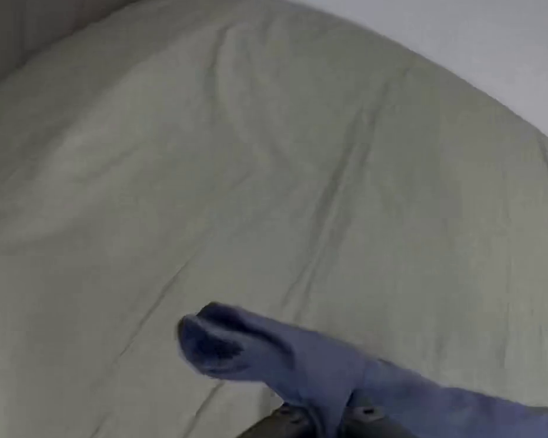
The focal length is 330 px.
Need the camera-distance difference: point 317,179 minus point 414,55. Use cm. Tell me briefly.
Close to -47.1 cm.

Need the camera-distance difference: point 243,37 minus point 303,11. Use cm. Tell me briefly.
Close to -22.8 cm.

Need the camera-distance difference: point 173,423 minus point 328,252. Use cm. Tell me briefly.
Close to -12.7 cm.

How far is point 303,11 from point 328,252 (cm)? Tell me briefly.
Best guess: 80.0 cm.

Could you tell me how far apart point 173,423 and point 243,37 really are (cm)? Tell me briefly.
Looks like 64.2 cm.

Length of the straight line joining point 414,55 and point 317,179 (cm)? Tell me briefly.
I get 73.7 cm.

